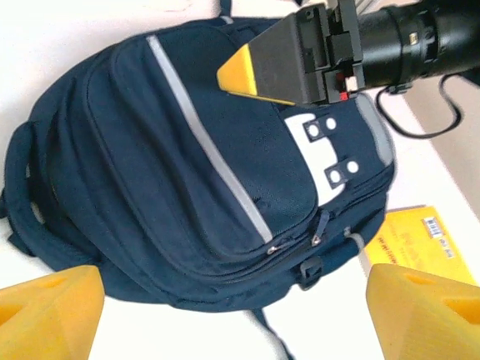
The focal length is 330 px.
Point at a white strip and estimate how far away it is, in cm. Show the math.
Pixel: (177, 88)
Opposite edges: (147, 38), (267, 242)
Apparent size = √((267 − 147)² + (242 − 38)²) = 237 px
Real size ≈ 23.0 cm
Distance = focal length × real size / apparent size = 330 × 23.0 / 237 = 32.0 cm
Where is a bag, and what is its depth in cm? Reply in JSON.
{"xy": [207, 199], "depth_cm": 29.6}
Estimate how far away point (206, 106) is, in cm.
32.8
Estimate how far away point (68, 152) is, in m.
0.282
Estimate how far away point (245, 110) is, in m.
0.356
